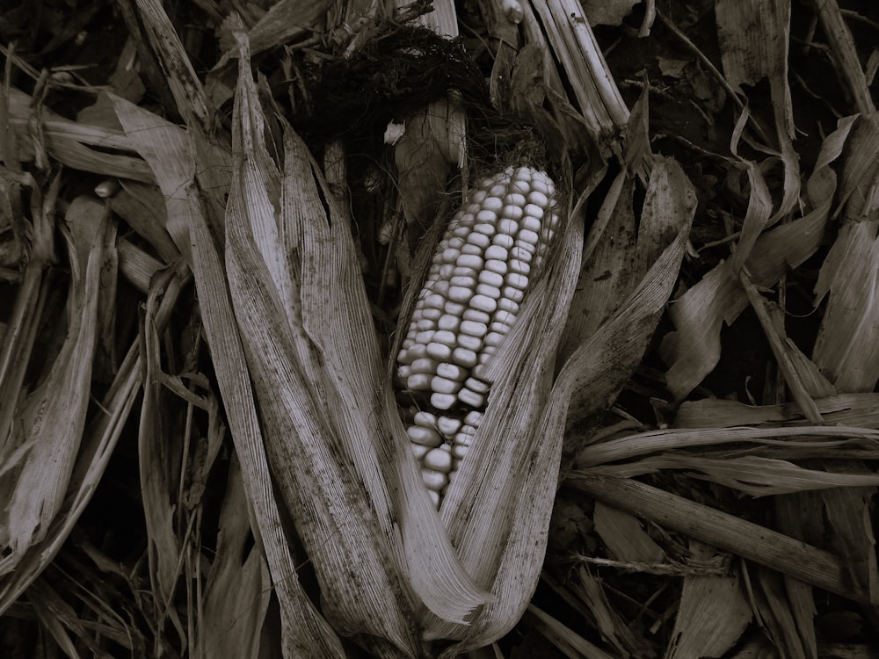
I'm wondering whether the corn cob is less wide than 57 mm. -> Yes.
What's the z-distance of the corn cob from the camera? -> Its depth is about 293 mm.
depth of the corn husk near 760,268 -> Depth: 337 mm.
